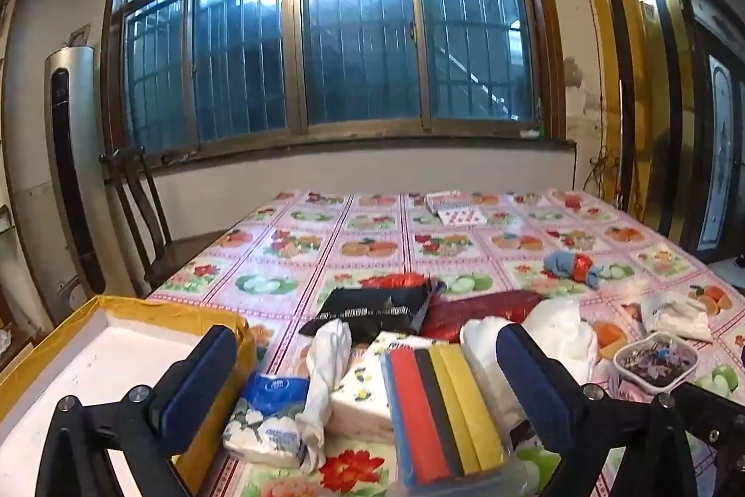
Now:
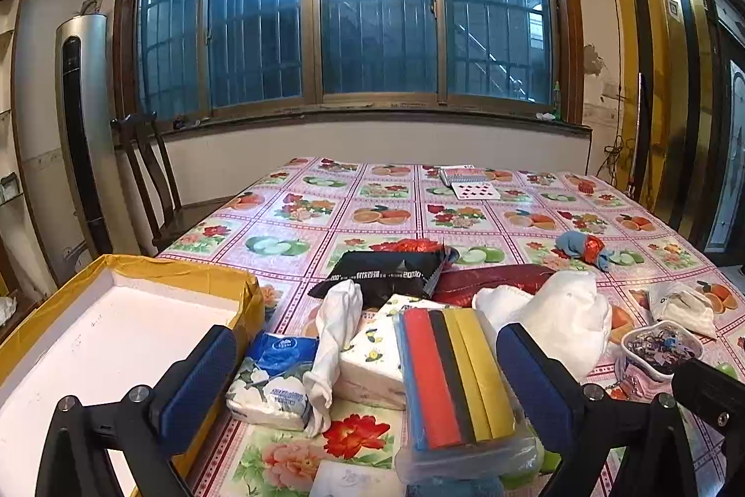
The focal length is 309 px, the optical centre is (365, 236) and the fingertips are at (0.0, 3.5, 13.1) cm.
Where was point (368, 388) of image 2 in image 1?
[360, 425]
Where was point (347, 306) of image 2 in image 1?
[335, 347]
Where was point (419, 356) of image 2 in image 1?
[406, 394]
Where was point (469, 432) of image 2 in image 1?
[457, 467]
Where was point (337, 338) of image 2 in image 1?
[326, 379]
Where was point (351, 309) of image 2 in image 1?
[340, 349]
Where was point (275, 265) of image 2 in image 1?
[265, 304]
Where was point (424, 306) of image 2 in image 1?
[411, 343]
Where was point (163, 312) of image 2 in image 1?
[157, 353]
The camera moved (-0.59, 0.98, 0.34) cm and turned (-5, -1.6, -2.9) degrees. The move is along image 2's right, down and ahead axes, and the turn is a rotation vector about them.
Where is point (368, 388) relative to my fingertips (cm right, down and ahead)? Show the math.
Match in image 1: (360, 425)
Lens distortion: too large to triangulate
Depth by eye ≈ 16.9 cm
Right of the camera ≈ 0.2 cm
Down from the camera ≈ 9.1 cm
From the fingertips = (right, down, depth) − fingertips = (0.2, 9.1, 16.9) − (0.0, 3.5, 13.1) = (0.2, 5.6, 3.8) cm
Is that point where the fingertips would close? no
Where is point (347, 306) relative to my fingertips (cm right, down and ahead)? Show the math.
Match in image 1: (335, 347)
Lens distortion: too large to triangulate
Depth by eye ≈ 20.6 cm
Right of the camera = (x − centre x) × depth ÷ focal length = (347 − 365) × 20.6 ÷ 309 = -1.2 cm
Down from the camera = (y − centre y) × depth ÷ focal length = (306 − 236) × 20.6 ÷ 309 = 4.7 cm
From the fingertips = (right, down, depth) − fingertips = (-1.2, 4.7, 20.6) − (0.0, 3.5, 13.1) = (-1.2, 1.2, 7.5) cm
Is that point where the fingertips would close? no
